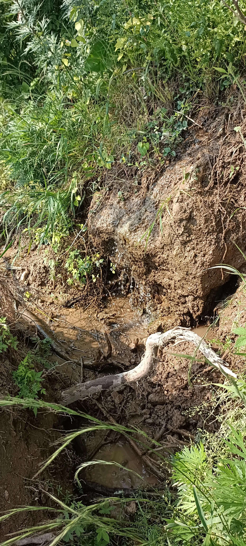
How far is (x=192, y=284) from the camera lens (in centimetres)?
281

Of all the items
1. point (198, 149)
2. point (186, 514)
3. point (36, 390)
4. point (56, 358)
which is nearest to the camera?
point (186, 514)

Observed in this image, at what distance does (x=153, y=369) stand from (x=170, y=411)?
13.2 inches

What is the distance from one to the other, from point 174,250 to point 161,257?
14cm

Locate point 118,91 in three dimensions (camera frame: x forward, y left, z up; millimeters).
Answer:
(3096, 43, 1669)

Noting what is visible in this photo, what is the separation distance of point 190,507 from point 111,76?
3236mm

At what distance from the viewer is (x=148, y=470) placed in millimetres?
2494

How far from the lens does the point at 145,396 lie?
2656 millimetres

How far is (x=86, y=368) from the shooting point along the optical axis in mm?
3131

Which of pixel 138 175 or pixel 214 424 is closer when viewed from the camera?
pixel 214 424

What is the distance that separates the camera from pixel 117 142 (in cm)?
314

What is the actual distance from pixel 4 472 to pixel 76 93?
3180 mm

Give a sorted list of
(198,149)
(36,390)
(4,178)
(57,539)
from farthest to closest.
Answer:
(4,178), (198,149), (36,390), (57,539)

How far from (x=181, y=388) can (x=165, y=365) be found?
211 mm

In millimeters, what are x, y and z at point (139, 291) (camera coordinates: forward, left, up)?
(3348, -162, -188)

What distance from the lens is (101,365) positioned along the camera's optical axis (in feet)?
10.0

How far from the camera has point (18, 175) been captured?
3.47 metres

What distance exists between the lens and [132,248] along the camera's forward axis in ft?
9.88

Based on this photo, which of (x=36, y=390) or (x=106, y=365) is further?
(x=106, y=365)

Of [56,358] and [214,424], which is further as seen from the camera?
[56,358]

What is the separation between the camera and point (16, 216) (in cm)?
373

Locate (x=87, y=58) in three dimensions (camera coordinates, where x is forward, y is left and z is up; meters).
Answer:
(3.04, 0.33, 1.94)

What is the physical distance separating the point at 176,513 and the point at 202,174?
2.19m
